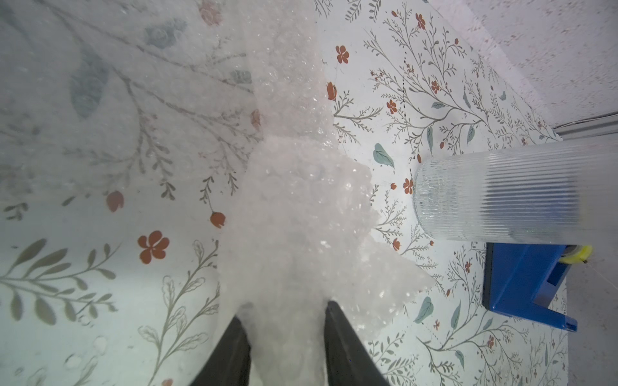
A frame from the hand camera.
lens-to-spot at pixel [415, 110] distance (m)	0.229
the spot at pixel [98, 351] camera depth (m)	0.109
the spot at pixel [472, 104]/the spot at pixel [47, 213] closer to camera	spot at pixel [47, 213]
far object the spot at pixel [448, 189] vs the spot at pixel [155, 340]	spot at pixel [448, 189]
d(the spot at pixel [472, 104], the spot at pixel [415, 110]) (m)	0.116
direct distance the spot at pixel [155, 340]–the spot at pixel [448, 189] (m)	0.255
